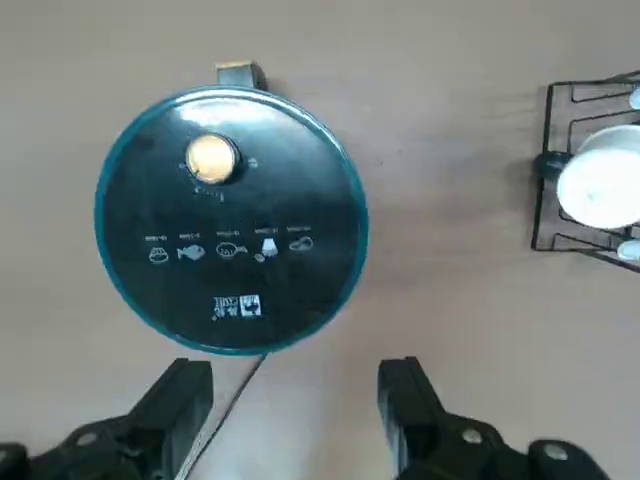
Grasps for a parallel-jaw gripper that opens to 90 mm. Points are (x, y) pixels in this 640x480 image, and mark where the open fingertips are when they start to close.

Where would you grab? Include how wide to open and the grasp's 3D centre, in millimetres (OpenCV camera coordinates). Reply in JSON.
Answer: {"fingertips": [[215, 120], [221, 199]], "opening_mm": 56, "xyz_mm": [-75, -60, 276]}

